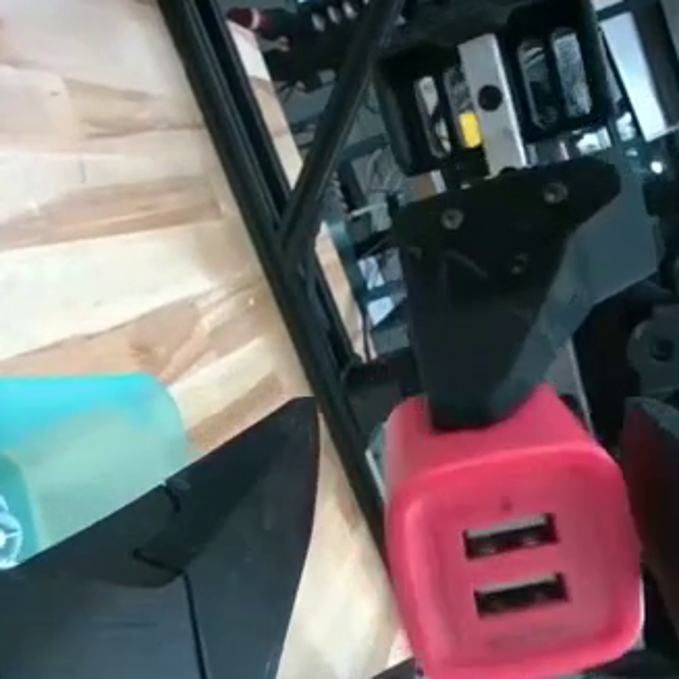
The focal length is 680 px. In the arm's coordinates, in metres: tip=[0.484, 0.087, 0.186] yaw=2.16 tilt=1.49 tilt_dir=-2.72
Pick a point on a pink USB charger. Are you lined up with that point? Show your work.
Pink USB charger: at (513, 547)
Where the gripper would land if lowered vertically: (485, 431)
Offset right in the picture: about 0.002 m
Offset up in the picture: about -0.022 m
Picture right, in the arm's axes = (cos(yaw), sin(yaw)) = (cos(2.16), sin(2.16)) = (-0.556, 0.831)
Picture up, in the arm's axes = (-sin(yaw), cos(yaw)) = (-0.831, -0.556)
Move = offset right * picture right + offset up * picture up = 0.002 * (-0.556, 0.831) + (-0.022) * (-0.831, -0.556) = (0.017, 0.014) m
Target = tip + move = (0.484, 0.087) + (0.017, 0.014) = (0.501, 0.101) m
Length of the move = sqrt(0.017^2 + 0.014^2) = 0.022 m
Lined up (within 0.02 m)? 0.022 >= 0.02, so no
